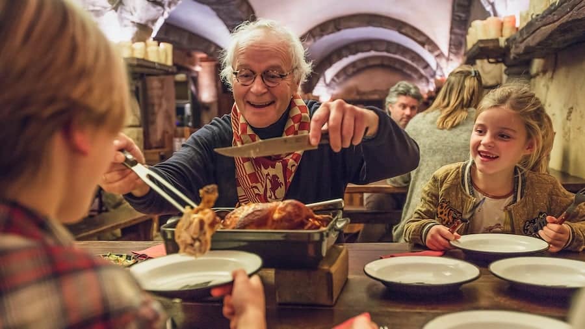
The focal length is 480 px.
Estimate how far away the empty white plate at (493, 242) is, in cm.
163.9
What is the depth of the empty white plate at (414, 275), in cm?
131.4
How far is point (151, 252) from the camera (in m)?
1.630
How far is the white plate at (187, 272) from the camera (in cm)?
112.8
